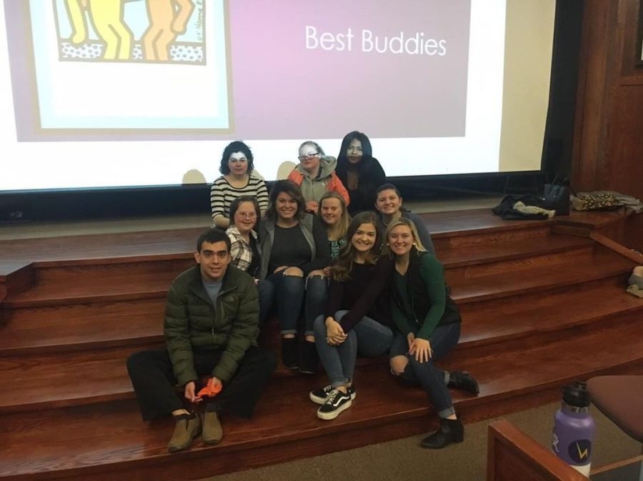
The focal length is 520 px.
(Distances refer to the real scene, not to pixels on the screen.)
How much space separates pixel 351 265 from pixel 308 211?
47 cm

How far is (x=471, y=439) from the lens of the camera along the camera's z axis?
2184mm

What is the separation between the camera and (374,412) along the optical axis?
85.3 inches

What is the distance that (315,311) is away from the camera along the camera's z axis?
2.37m

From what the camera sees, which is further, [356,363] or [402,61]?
[402,61]

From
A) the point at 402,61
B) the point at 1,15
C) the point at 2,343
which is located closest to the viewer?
the point at 2,343

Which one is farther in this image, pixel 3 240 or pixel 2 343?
pixel 3 240

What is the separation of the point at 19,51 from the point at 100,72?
1.49 ft

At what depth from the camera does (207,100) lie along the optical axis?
11.4ft

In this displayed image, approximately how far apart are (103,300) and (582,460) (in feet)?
7.04

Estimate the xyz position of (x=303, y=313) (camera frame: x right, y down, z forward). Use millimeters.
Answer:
(-86, 346, 2457)

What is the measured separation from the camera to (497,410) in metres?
2.37

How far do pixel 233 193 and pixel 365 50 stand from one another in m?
1.68

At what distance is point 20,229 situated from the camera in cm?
345

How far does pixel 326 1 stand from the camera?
144 inches

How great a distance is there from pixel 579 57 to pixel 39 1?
4188mm

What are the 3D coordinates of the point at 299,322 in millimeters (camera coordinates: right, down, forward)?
(-104, 391, 2469)

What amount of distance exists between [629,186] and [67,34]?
4499mm

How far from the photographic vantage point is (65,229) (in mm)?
3502

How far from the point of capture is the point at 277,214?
8.43 ft

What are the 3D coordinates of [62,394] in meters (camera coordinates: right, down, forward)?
(-1.05, 0.63, 2.11)

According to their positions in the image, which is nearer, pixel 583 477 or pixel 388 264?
pixel 583 477

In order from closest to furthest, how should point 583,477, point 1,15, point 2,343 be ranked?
point 583,477, point 2,343, point 1,15
